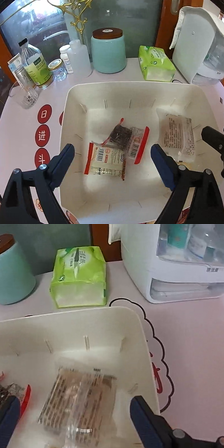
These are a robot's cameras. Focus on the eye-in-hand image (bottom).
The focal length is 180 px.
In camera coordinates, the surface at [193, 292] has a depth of 13.8 in.
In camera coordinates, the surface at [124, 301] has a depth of 13.6 in.
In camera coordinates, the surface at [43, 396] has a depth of 9.1 in.
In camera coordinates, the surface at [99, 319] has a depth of 9.0 in.
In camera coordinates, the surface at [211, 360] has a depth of 11.2 in.
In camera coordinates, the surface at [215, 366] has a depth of 10.9 in.
